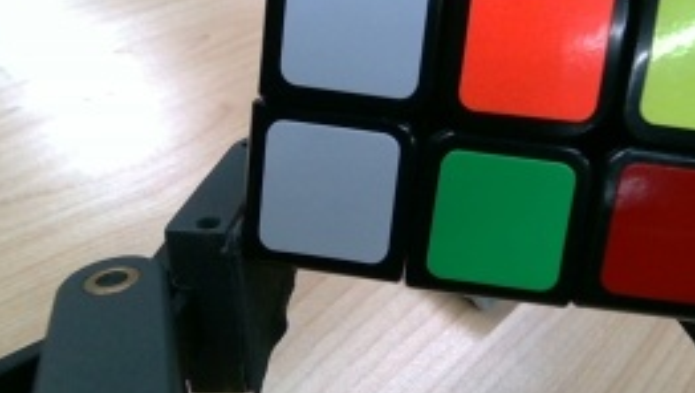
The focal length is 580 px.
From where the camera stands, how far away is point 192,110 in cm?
27.2

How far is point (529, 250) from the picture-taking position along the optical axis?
0.237 ft

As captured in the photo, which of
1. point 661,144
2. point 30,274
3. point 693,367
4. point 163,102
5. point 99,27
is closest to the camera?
point 661,144

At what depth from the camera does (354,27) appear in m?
0.069

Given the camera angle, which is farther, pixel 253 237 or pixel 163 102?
pixel 163 102

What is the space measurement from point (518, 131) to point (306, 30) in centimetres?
2.9

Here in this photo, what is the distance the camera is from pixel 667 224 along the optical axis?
69mm

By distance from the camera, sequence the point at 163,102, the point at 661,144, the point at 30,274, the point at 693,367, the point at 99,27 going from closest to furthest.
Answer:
the point at 661,144, the point at 693,367, the point at 30,274, the point at 163,102, the point at 99,27

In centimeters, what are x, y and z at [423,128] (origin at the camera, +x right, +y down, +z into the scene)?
(1.0, -0.9, 7.1)

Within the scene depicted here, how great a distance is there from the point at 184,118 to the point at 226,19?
0.090 meters

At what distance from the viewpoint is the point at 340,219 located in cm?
7.5

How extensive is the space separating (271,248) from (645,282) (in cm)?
4.9

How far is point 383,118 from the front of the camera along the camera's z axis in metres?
0.071

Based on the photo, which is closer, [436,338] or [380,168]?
[380,168]

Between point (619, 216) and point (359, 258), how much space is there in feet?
0.110

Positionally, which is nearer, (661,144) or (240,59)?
(661,144)

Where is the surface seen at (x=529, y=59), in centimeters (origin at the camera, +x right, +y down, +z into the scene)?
(2.2, -1.6, 6.6)

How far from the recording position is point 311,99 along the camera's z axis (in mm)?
72

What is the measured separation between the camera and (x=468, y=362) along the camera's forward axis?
18.1cm

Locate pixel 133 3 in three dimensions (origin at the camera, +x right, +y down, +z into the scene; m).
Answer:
(-0.124, -0.113, 0.343)

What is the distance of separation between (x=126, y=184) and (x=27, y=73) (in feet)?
0.340

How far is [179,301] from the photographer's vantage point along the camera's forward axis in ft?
0.254
